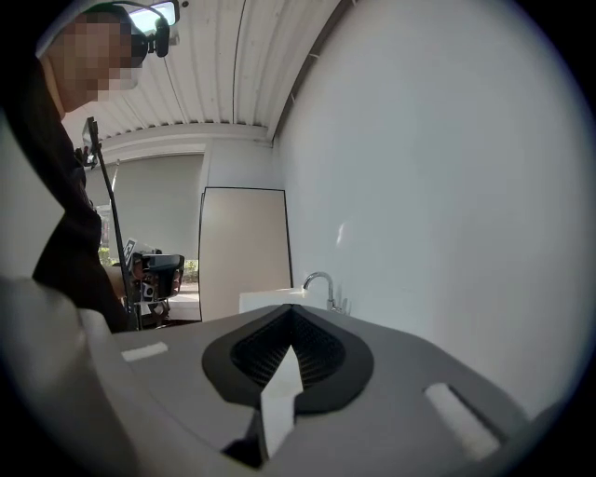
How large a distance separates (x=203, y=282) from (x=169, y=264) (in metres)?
1.166

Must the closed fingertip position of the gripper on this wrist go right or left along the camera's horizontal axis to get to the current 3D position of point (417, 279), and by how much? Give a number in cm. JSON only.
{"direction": "right", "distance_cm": 37.0}

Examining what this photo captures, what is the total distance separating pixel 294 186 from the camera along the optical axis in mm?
1319

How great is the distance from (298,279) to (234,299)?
637 mm

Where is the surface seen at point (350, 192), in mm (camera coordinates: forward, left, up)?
(615, -259, 199)

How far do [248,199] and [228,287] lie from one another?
36.40 inches

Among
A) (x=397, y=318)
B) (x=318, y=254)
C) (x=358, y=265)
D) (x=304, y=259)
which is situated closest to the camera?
(x=397, y=318)

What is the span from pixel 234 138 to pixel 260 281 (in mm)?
2080

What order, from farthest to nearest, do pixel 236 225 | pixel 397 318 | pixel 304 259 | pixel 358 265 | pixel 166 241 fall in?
pixel 166 241 > pixel 236 225 > pixel 304 259 > pixel 358 265 > pixel 397 318

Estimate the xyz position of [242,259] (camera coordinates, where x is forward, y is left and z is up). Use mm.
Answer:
(1318, 508, -237)

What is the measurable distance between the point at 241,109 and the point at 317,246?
6.686 feet

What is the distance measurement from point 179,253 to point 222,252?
1.043 m

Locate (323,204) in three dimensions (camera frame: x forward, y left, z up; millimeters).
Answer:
(841, -175, 187)

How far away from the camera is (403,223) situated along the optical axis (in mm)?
380

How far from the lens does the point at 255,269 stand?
133.3 cm

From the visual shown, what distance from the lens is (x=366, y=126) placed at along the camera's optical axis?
0.475 meters

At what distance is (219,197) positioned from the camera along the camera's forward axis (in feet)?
4.538

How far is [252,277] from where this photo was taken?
130.7cm

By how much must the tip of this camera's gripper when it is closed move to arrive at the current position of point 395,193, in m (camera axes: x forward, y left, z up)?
(0.295, -0.340, 0.192)

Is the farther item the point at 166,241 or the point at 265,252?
the point at 166,241

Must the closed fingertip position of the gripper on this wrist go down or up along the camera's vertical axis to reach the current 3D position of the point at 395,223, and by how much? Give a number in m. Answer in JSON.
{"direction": "up", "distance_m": 0.093}

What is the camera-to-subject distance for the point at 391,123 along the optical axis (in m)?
0.365

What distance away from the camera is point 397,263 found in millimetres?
401

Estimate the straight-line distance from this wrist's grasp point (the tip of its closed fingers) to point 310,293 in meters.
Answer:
0.990

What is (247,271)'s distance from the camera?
1.305 m

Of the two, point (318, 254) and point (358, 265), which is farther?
point (318, 254)
